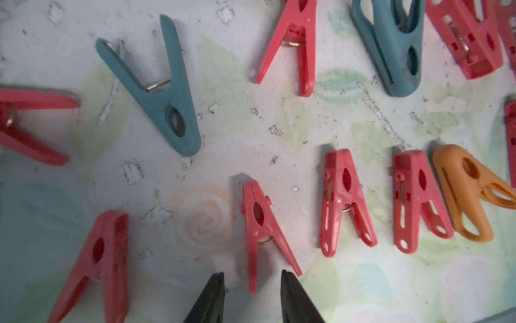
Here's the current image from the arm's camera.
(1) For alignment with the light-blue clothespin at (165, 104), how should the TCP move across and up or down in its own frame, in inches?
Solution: 1.5 in to the left, 3.0 in up
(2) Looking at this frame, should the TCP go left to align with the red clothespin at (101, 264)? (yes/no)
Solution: yes
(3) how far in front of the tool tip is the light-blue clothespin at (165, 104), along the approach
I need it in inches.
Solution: roughly 0.8 in
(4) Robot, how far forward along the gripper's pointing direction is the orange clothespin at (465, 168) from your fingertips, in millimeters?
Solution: roughly 34 mm
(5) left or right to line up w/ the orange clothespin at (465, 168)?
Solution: right
